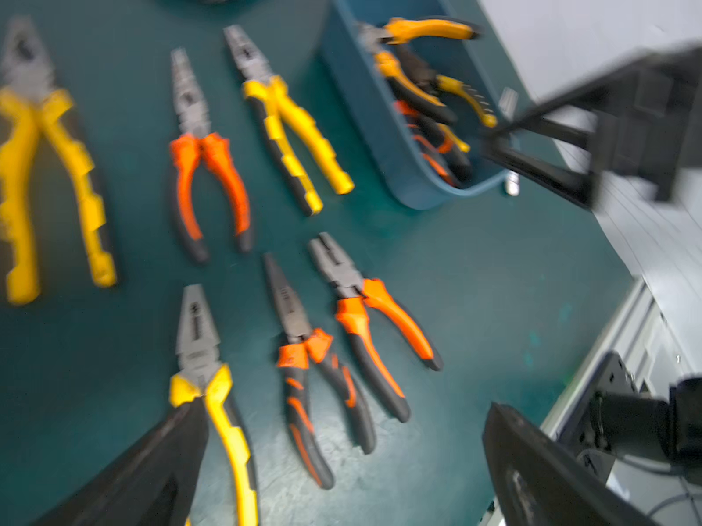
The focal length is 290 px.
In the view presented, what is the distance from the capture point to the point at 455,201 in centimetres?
36.3

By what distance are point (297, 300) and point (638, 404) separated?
39.9cm

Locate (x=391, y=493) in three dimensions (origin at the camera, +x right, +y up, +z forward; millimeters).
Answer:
(32, -172, 242)

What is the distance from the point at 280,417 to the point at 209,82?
0.871ft

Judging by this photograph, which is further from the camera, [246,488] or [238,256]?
[238,256]

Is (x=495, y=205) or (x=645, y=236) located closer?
(x=495, y=205)

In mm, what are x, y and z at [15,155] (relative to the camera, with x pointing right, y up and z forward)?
(-198, 59, 169)

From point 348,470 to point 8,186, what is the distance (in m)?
0.28

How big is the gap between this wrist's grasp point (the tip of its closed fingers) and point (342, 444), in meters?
0.16

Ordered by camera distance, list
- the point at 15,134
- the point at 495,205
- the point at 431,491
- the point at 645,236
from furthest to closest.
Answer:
1. the point at 645,236
2. the point at 495,205
3. the point at 431,491
4. the point at 15,134

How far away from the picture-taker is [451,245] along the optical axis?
1.117 feet

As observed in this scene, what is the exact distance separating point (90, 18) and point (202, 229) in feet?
0.58

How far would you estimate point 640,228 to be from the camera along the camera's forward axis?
1.709 feet

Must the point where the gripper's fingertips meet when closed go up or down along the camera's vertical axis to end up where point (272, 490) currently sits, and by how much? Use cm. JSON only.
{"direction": "down", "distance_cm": 9.7}

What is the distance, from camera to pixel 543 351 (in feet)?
1.21

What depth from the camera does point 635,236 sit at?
0.53 metres

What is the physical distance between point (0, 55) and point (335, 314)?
0.940 ft

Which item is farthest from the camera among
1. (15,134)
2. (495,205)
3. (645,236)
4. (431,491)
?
(645,236)

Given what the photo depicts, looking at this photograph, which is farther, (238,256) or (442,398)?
(442,398)

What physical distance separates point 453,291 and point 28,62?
38.1 centimetres

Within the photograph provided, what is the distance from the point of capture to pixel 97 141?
7.98 inches

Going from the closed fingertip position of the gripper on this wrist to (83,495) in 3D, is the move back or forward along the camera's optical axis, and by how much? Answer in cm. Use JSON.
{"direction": "back", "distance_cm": 3.6}

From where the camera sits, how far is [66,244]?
0.18 meters

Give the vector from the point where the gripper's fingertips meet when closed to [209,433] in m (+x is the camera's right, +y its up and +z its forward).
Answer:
(-0.091, -0.056, 0.098)

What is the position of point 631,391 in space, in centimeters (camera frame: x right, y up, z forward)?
(38.9, -16.7, 42.1)

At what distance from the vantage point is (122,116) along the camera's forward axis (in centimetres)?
21.4

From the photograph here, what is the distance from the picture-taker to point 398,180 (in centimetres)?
29.0
